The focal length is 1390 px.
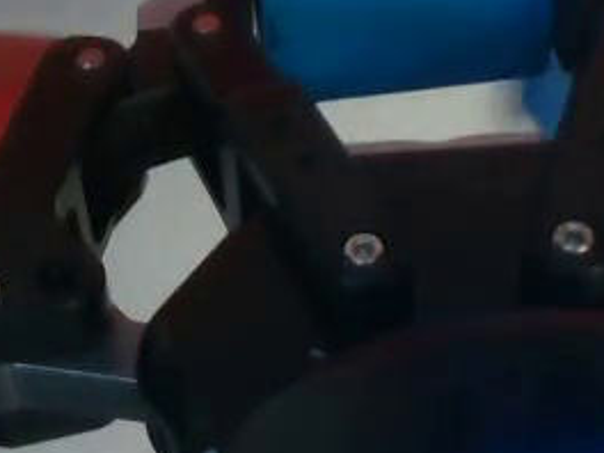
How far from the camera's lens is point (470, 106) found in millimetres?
444

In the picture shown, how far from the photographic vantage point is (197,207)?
0.450 metres

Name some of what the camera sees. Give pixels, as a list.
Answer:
- small red block [1, 97]

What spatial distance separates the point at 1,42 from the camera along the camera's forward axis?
390mm

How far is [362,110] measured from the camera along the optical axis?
0.437 m

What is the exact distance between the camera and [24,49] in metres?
0.389

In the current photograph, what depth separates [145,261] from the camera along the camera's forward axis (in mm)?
458
